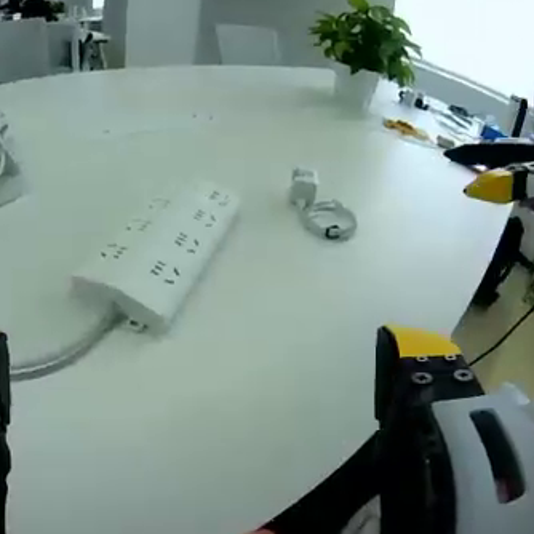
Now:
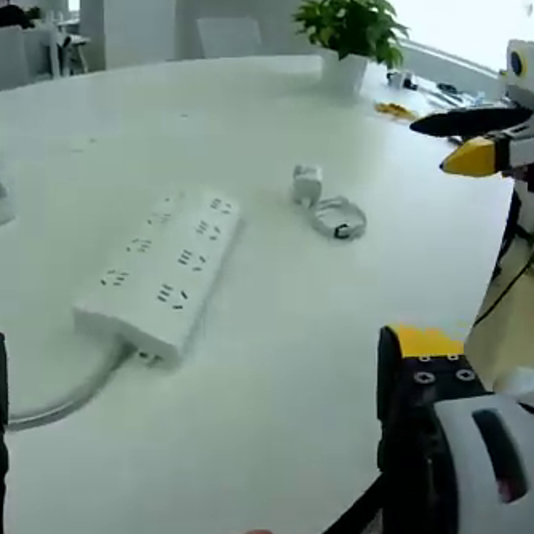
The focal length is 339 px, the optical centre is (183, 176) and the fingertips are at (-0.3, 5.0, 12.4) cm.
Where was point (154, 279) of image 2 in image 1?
[150, 255]
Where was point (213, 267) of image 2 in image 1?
[206, 251]
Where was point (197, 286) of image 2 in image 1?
[189, 265]
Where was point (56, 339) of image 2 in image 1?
[54, 302]
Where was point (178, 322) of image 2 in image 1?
[169, 295]
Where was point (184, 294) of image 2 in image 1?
[177, 271]
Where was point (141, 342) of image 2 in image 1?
[132, 311]
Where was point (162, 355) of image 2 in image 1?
[150, 325]
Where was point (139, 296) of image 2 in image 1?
[135, 269]
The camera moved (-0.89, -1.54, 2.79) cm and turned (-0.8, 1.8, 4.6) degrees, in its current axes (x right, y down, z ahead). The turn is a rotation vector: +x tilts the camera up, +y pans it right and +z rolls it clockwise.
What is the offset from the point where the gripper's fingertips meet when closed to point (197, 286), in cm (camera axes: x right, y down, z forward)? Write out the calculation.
Match in image 1: (189, 265)
Lens distortion: too large to triangulate
Depth ≈ 26.7 cm
Right of the camera ≈ 1.1 cm
Down from the camera ≈ 9.0 cm
From the fingertips = (right, down, depth) - fingertips = (1.1, 9.0, 26.7) - (-0.3, 5.0, 12.4) = (1.4, 4.0, 14.3) cm
Would the fingertips close on that exact spot? no
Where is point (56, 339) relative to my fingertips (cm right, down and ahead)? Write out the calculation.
Match in image 1: (54, 302)
Lens distortion: too large to triangulate
Depth ≈ 23.6 cm
Right of the camera ≈ -10.2 cm
Down from the camera ≈ 13.1 cm
From the fingertips = (right, down, depth) - fingertips = (-10.2, 13.1, 23.6) - (-0.3, 5.0, 12.4) = (-9.9, 8.1, 11.2) cm
Would the fingertips close on that exact spot? no
